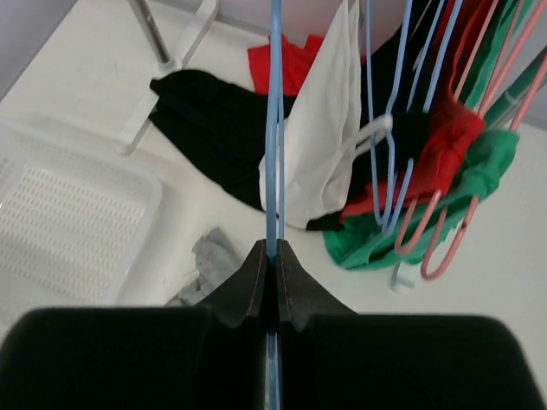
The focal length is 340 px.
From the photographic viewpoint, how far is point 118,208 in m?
0.57

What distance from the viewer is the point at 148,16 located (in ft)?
1.68

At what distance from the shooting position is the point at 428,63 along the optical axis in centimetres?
29.7

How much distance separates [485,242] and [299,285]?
0.56 m

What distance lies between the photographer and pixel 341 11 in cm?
39.0

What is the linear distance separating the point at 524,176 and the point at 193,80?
605 millimetres

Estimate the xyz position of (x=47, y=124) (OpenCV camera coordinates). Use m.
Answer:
(-0.427, -0.153, 0.634)

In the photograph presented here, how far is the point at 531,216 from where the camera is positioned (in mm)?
550

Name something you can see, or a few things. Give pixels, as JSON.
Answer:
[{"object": "blue hanger", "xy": [275, 126]}]

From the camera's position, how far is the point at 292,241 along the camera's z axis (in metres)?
0.55

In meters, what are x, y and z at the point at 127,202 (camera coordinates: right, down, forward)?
(-0.248, -0.004, 0.573)

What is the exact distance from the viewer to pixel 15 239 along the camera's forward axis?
56.2 centimetres

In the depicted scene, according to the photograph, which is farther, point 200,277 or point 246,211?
point 246,211

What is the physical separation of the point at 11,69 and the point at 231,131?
48.5 centimetres

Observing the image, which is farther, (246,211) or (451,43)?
(246,211)

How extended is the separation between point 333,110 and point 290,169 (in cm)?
12.3

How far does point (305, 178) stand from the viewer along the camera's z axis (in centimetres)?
43.4

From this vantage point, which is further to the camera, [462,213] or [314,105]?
[314,105]
